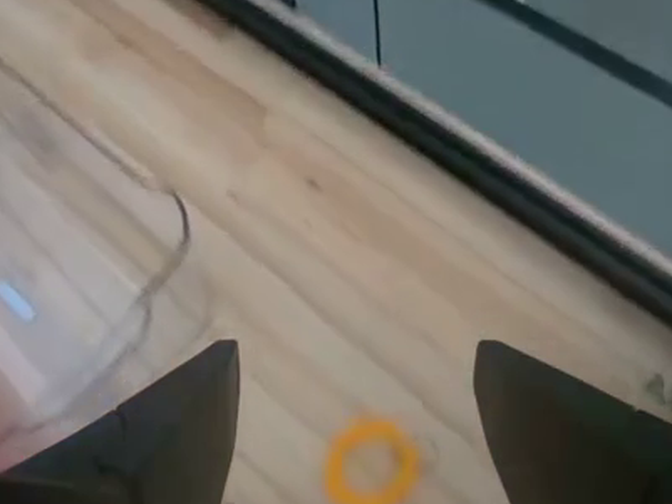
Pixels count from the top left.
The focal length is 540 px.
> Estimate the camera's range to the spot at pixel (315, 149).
38.9 centimetres
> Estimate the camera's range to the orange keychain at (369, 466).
30.5 centimetres
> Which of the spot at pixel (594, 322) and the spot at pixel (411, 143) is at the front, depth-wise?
The spot at pixel (594, 322)
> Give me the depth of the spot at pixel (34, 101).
40.7 centimetres
